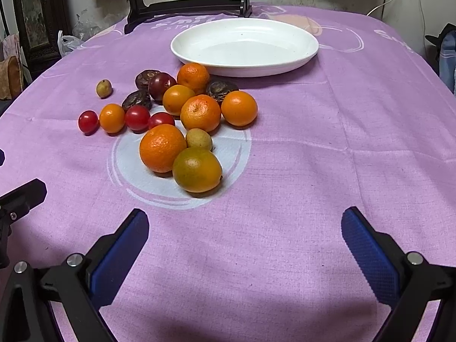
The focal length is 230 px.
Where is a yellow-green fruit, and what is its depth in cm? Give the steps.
Pixel: (197, 170)
Edge pixels: (172, 170), (221, 170)
Apparent size = 221 - 172 = 49 px
Physical size ≈ 4.1 cm
Distance from the camera = focal length × physical size / apparent size = 230 × 4.1 / 49 = 19.2 cm
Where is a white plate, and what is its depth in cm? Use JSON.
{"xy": [237, 47], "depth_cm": 40.5}
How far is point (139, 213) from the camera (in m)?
0.10
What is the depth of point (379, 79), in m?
0.33
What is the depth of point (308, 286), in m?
0.13
